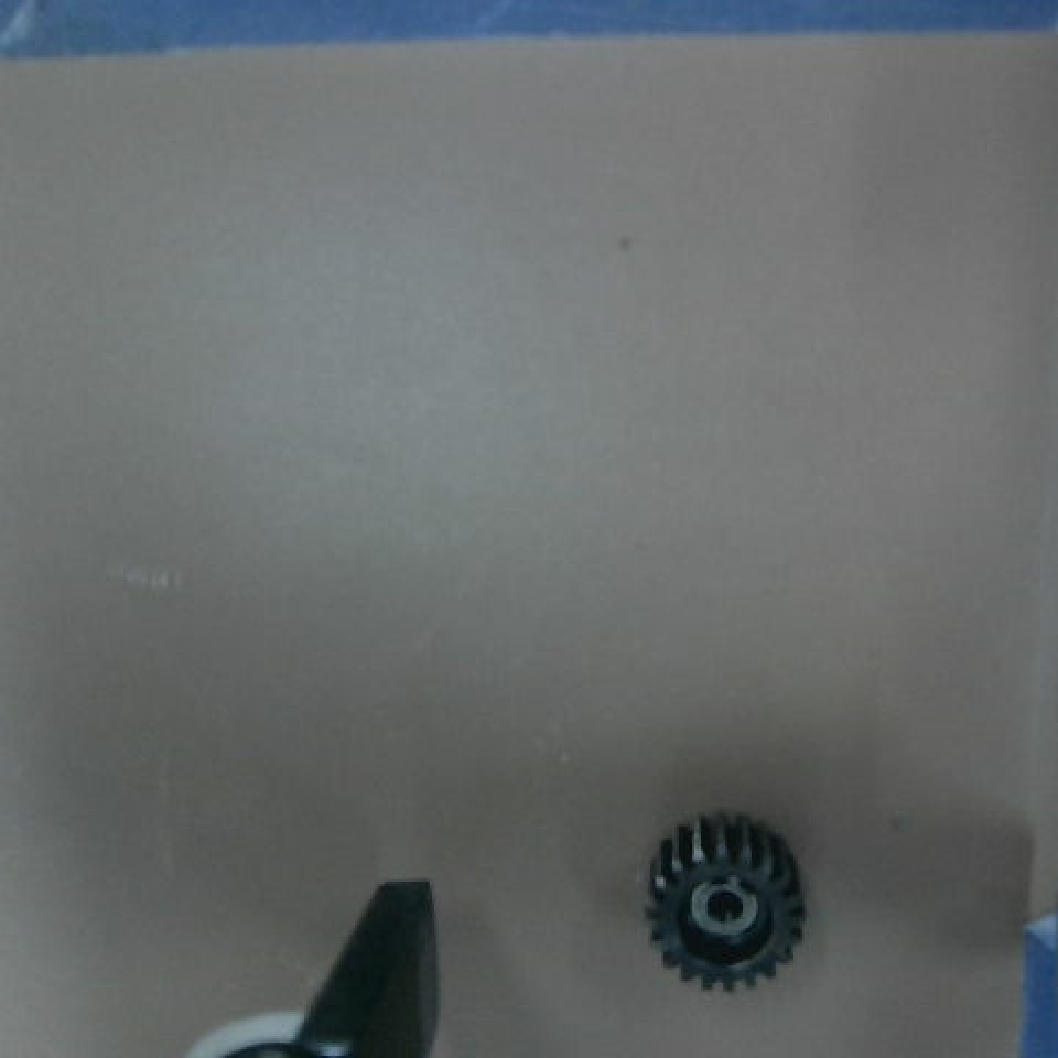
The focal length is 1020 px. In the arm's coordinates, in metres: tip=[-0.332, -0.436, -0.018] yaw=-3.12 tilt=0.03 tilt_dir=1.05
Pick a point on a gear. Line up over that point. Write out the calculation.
Gear: pixel (728, 902)
Where the gripper would land: (737, 899)
Error right in the picture ≈ -0.002 m
Error up in the picture ≈ 0.008 m
Picture right, in the arm's axes = (cos(yaw), sin(yaw)) = (cos(-3.12), sin(-3.12)) = (-1.000, -0.022)
Picture up, in the arm's axes = (-sin(yaw), cos(yaw)) = (0.022, -1.000)
Move = error right × picture right + error up × picture up = -0.002 × (-1.000, -0.022) + 0.008 × (0.022, -1.000) = (0.002, -0.008) m
Target = tip + move = (-0.332, -0.436) + (0.002, -0.008) = (-0.330, -0.444) m
Length of the move = √(0.002² + (-0.008)²) = 0.008 m
Lined up before the move (within 0.02 m)? 0.008 < 0.02, so yes
